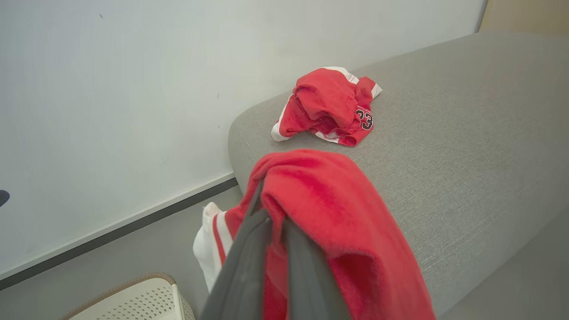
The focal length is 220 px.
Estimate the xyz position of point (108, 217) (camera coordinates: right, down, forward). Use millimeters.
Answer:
(-599, 138, 720)

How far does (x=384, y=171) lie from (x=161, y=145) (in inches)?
25.41

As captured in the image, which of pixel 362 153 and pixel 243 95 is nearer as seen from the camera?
pixel 362 153

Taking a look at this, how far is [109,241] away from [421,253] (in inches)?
36.11

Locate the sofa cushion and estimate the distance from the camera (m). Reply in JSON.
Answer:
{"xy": [466, 133], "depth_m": 0.311}

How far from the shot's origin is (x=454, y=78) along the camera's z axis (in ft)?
1.359

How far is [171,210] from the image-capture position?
794mm

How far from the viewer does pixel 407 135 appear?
33.2 cm

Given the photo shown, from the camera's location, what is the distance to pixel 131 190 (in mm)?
705

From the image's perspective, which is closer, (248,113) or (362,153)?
(362,153)

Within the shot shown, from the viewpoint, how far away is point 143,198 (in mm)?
738

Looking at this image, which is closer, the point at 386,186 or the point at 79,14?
the point at 386,186

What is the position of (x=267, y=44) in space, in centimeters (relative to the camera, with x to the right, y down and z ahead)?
(-5.0, -39.3, 63.7)

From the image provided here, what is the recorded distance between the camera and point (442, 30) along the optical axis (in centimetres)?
85.7

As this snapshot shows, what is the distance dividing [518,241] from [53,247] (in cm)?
116.6

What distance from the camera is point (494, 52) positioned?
0.459 meters

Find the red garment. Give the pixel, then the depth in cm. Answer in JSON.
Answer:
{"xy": [328, 107], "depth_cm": 31.4}

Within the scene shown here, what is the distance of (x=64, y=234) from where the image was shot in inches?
26.87

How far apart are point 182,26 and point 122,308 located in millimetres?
707
